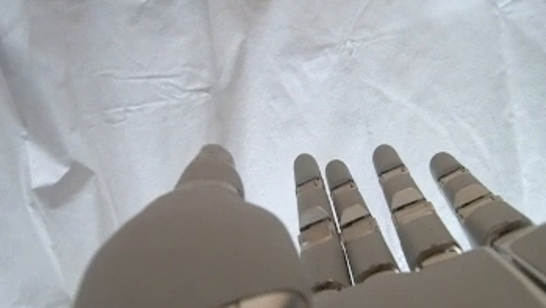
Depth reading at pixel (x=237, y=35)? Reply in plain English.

In this image, the depth of pixel (x=237, y=35) is roughly 484 mm.

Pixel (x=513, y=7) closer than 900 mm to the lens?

Yep.

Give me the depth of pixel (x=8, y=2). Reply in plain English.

Relative to the camera, pixel (x=8, y=2) sits at a depth of 507 mm.

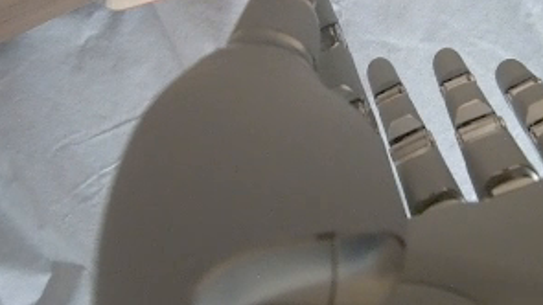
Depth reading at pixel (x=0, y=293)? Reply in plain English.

In this image, the depth of pixel (x=0, y=293) is roughly 502 mm.

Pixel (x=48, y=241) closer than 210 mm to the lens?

Nope.

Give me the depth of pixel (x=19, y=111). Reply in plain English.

Relative to the camera, pixel (x=19, y=111) sits at a depth of 496 mm.

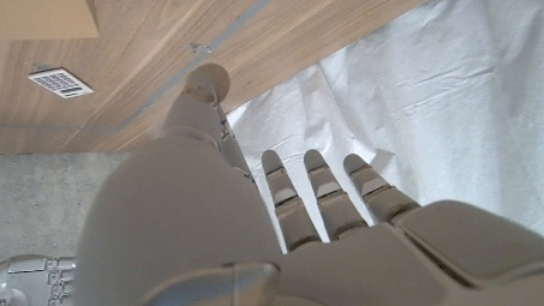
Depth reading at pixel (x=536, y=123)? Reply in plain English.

In this image, the depth of pixel (x=536, y=123) is roughly 440 mm.

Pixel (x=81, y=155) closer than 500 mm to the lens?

Nope.

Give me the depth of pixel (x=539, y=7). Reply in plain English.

Relative to the camera, pixel (x=539, y=7) sits at a depth of 442 mm.

